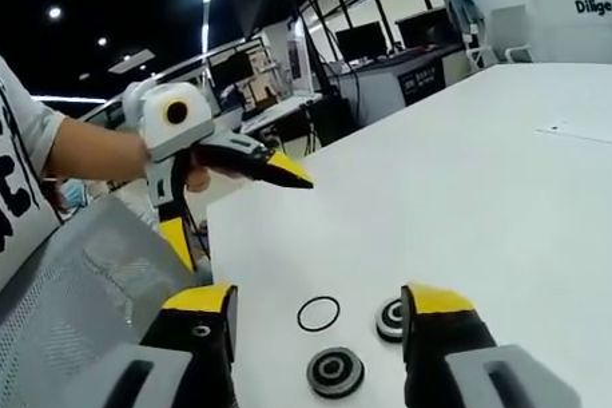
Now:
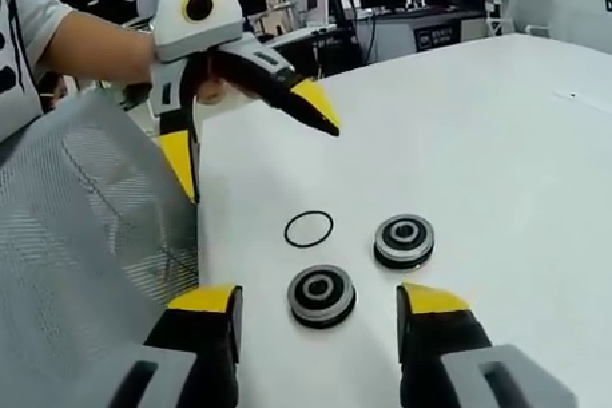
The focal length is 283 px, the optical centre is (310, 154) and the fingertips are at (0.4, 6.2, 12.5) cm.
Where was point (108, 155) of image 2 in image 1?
[123, 253]
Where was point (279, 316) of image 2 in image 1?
[301, 391]
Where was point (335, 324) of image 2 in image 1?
[348, 393]
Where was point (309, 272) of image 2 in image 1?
[323, 355]
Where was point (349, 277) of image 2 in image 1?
[357, 357]
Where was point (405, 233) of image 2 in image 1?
[401, 313]
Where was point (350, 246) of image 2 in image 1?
[357, 327]
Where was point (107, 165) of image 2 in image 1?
[124, 262]
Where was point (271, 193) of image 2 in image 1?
[278, 279]
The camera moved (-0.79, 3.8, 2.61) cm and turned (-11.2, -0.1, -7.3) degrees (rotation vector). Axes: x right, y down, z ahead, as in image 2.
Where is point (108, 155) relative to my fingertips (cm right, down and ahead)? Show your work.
Match in image 1: (123, 253)
Lens distortion: too large to triangulate
Estimated depth ≈ 24.9 cm
Right of the camera ≈ -21.8 cm
Down from the camera ≈ 0.2 cm
From the fingertips = (right, down, depth) - fingertips = (-21.8, 0.2, 24.9) - (0.4, 6.2, 12.5) = (-22.2, -6.0, 12.4) cm
Would closing now pinch that exact spot? no
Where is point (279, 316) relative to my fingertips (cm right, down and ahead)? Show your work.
Match in image 1: (301, 391)
Lens distortion: too large to triangulate
Estimated depth ≈ 16.9 cm
Right of the camera ≈ -2.1 cm
Down from the camera ≈ 11.0 cm
From the fingertips = (right, down, depth) - fingertips = (-2.1, 11.0, 16.9) - (0.4, 6.2, 12.5) = (-2.5, 4.8, 4.4) cm
Would closing now pinch that exact spot? no
